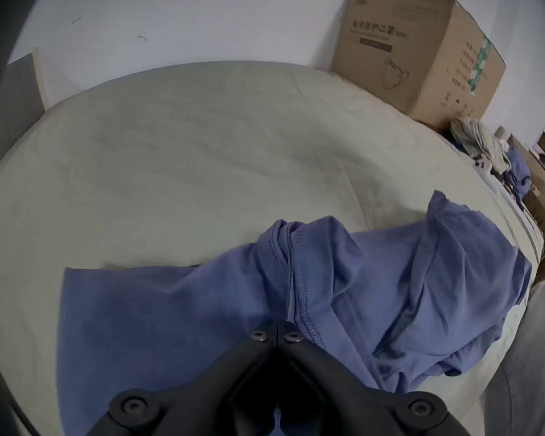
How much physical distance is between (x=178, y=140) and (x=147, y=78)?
575 mm

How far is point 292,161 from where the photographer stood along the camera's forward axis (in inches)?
9.43

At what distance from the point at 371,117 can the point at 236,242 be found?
0.451 metres

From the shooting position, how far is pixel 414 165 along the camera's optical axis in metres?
0.296

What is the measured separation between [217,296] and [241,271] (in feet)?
0.072

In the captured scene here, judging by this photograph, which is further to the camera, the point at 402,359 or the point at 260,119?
the point at 260,119

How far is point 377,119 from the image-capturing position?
1.376 feet

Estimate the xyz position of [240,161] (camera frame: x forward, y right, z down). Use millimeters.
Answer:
(228, -37, -64)

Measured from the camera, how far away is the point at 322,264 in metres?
0.121

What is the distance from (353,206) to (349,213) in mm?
14

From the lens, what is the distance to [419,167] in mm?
296

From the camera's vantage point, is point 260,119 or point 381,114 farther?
point 381,114

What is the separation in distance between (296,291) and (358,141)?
11.46 inches

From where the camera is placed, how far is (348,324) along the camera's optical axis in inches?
4.46

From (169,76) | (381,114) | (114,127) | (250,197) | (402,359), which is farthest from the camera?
(169,76)

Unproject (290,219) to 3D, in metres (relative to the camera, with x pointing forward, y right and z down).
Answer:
(0.180, 0.015, 0.002)

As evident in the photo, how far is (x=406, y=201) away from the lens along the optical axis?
0.223m

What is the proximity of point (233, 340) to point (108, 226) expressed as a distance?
0.151 metres

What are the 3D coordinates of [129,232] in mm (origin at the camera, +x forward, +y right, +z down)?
(152, -123, 11)

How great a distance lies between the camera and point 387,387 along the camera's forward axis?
3.45 inches

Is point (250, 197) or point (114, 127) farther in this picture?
point (114, 127)

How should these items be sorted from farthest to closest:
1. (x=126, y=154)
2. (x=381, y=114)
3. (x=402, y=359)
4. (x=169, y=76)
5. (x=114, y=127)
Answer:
(x=169, y=76), (x=381, y=114), (x=114, y=127), (x=126, y=154), (x=402, y=359)

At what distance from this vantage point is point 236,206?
183 mm
